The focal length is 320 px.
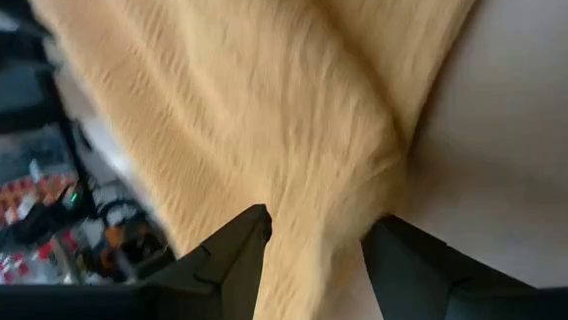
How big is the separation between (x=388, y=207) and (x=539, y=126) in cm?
4.7

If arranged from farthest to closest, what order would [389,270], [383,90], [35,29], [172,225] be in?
[35,29]
[172,225]
[383,90]
[389,270]

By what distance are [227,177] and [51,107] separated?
60.1 centimetres

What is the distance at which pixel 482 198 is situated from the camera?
98mm

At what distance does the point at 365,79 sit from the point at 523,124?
0.05 metres

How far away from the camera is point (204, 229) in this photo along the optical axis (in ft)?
0.61

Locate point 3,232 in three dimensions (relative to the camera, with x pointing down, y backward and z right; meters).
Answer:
(0.151, -0.658, -0.586)

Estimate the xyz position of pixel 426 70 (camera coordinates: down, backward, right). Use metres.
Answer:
(-0.027, -0.095, 0.043)

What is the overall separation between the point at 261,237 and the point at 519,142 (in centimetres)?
7.4

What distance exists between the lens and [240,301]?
59mm

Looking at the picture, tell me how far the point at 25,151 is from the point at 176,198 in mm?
2829

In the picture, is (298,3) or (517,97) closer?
(517,97)

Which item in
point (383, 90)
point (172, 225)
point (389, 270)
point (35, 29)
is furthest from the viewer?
point (35, 29)

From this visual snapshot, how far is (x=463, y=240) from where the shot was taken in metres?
0.11

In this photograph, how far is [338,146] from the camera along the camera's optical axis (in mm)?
113

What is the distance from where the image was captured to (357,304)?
6.01 inches

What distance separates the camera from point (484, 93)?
0.09 m

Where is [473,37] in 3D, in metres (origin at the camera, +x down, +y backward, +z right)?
(-0.033, -0.085, 0.051)

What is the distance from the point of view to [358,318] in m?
0.16

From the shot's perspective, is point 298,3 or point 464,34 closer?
point 464,34

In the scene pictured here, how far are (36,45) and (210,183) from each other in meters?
0.31

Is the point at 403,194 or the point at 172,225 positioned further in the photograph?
the point at 172,225

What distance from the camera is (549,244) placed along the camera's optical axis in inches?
3.46
